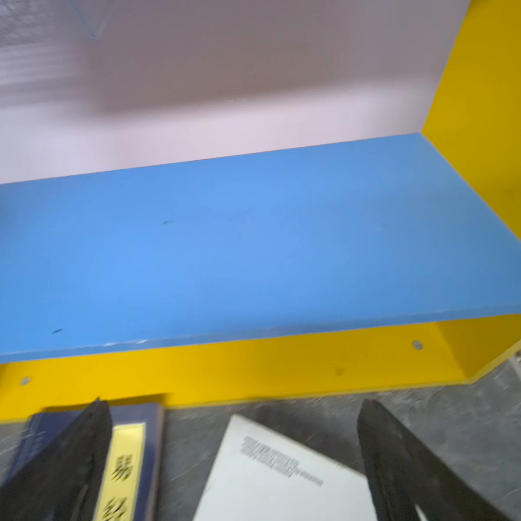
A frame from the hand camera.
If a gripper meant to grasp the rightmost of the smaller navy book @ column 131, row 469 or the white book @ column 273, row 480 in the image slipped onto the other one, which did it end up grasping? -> the smaller navy book
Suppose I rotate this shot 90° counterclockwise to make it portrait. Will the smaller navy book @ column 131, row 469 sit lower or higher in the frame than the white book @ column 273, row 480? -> lower
